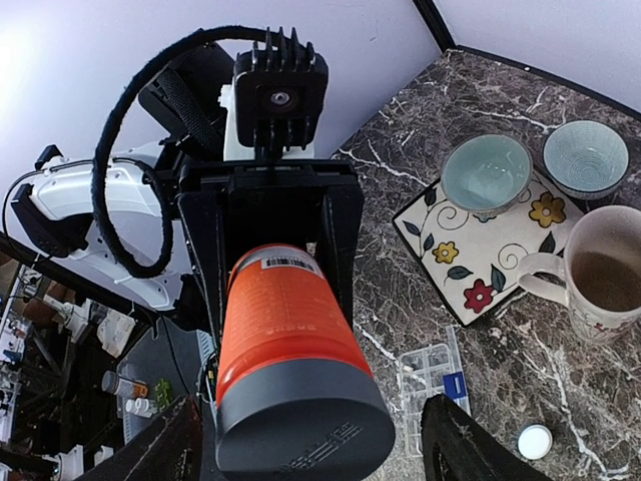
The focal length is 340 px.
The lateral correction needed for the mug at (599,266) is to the right.
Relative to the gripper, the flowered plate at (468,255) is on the right.
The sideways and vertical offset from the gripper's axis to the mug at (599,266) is 289 mm right and 47 mm down.
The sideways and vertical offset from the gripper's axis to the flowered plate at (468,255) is 198 mm right and 104 mm down.
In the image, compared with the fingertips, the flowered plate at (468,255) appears higher.
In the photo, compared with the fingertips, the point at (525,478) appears lower.
